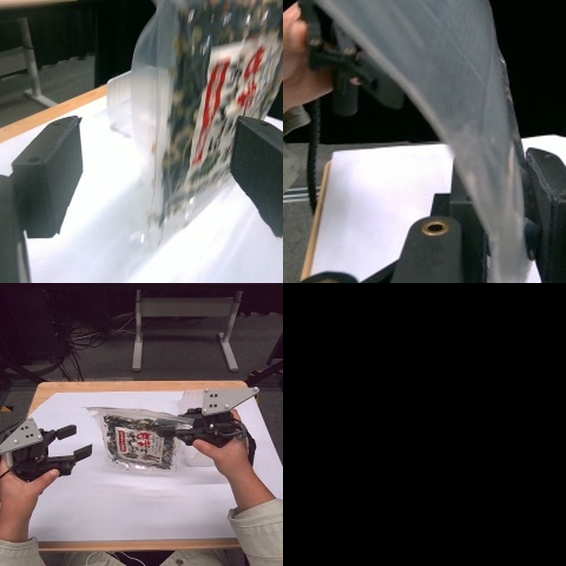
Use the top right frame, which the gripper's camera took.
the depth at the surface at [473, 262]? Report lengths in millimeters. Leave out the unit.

78

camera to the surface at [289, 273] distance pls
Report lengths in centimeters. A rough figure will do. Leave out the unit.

116

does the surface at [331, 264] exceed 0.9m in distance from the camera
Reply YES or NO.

NO

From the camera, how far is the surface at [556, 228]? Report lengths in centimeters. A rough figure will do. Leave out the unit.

7

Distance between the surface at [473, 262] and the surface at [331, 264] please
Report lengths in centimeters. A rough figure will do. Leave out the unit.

34

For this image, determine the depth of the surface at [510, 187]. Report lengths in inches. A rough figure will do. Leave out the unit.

3

